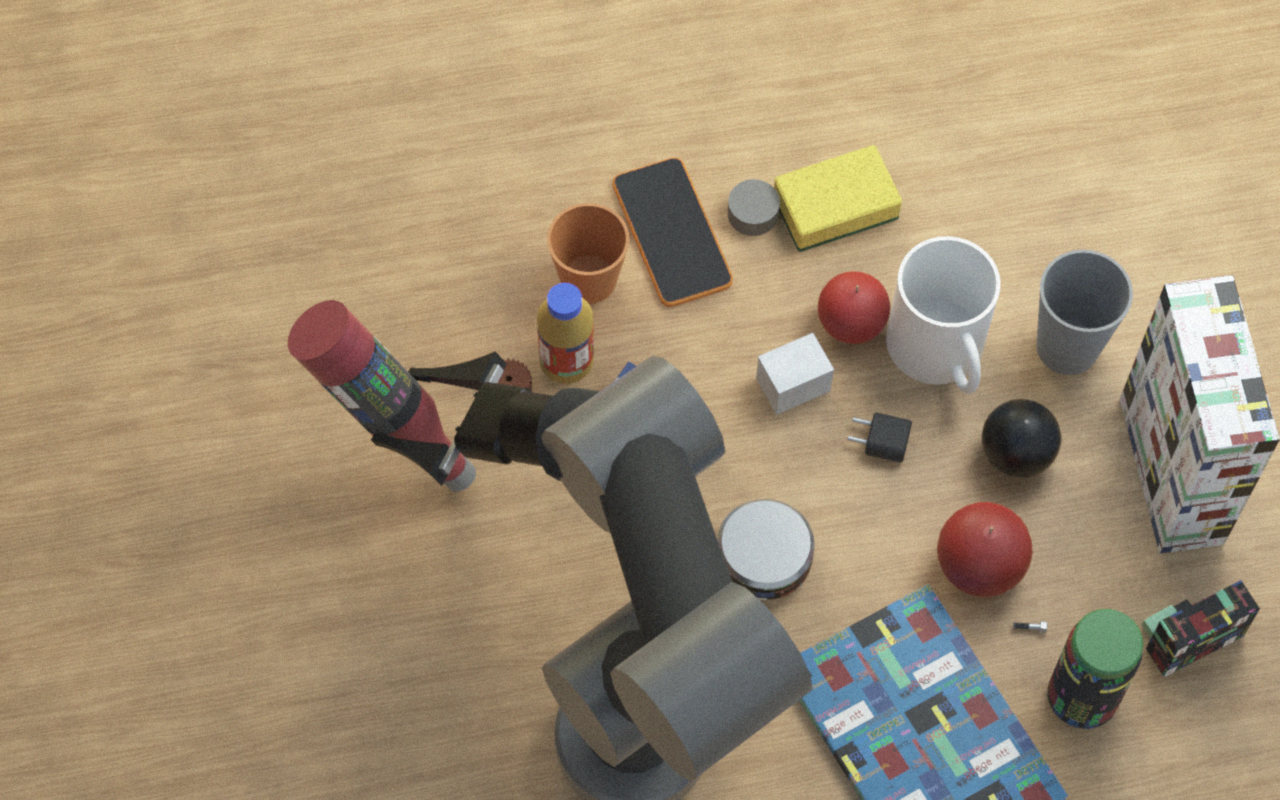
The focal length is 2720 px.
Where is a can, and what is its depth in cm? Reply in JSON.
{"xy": [767, 547], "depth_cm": 235.8}
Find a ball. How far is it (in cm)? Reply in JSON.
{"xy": [1021, 438], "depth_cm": 237.1}
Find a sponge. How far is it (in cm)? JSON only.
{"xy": [837, 198], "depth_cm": 251.0}
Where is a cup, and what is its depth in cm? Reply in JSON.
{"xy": [589, 249], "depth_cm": 251.0}
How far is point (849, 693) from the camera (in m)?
2.325
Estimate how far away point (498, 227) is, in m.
2.533
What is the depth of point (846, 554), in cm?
239.4
